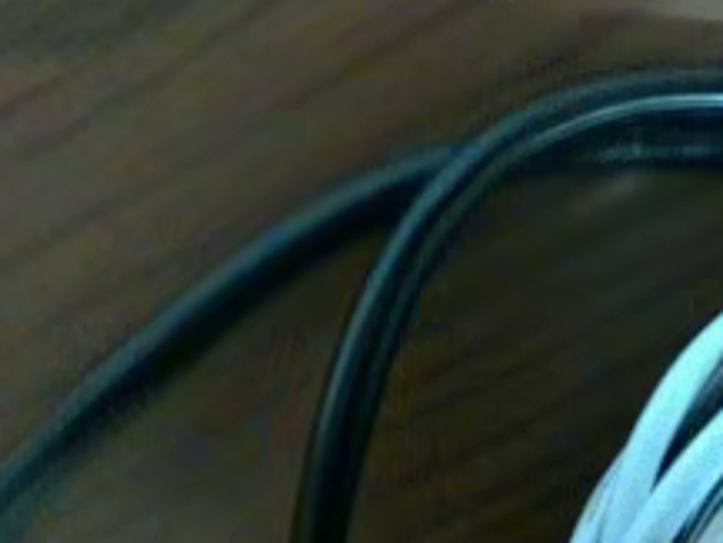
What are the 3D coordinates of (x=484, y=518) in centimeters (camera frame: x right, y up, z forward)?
(1.1, -2.1, 9.3)

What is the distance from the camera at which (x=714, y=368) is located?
82 millimetres

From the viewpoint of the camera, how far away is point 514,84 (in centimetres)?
8.6

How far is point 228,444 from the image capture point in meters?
0.094

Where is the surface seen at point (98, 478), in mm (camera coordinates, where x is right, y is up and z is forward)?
(-21, -17, 96)

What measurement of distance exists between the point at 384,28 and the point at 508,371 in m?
0.030

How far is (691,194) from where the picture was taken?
0.085m

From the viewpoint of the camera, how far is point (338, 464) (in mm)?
91

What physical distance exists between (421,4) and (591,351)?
0.031 meters

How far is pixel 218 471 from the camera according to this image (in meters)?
0.095

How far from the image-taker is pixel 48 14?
89 millimetres

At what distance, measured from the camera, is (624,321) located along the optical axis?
8.9 cm

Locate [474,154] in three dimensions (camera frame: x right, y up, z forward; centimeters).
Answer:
(0.9, 0.9, 8.6)

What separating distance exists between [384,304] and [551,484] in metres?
0.022

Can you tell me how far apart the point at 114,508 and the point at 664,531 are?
46 millimetres

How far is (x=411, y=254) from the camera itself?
8.8cm
